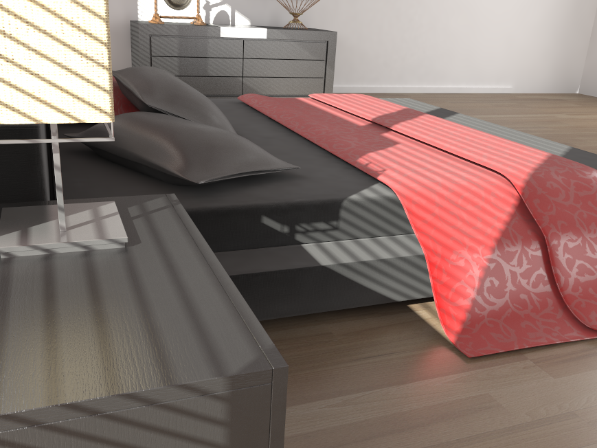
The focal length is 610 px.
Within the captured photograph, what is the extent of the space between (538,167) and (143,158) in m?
1.28

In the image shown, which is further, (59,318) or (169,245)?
(169,245)

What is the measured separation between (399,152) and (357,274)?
28.8 inches

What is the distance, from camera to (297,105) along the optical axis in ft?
10.2

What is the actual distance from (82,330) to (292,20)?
5.04m

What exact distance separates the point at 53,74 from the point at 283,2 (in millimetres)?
5102

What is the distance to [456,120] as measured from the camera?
3117mm

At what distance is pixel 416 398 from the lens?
1.38 meters

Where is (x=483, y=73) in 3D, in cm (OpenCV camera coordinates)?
(203, -165, 674)

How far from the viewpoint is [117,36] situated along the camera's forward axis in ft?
17.2

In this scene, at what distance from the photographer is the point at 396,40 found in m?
6.21

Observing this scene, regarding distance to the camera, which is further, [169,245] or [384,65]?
[384,65]

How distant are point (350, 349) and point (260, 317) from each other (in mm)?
248

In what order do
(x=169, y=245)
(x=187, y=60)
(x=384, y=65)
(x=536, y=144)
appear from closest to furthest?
1. (x=169, y=245)
2. (x=536, y=144)
3. (x=187, y=60)
4. (x=384, y=65)

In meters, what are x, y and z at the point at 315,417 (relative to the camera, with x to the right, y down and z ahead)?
(0.04, 0.41, 1.29)

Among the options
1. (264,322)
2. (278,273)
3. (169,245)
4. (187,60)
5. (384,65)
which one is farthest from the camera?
(384,65)

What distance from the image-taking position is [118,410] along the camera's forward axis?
65 centimetres

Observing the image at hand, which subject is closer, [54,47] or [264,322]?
[54,47]

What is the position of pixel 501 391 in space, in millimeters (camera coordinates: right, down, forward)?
(476, 393, 1425)

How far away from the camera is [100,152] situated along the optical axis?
1.96m

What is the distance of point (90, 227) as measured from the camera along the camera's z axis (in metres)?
1.05

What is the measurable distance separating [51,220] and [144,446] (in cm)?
54

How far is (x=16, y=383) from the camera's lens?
0.65m
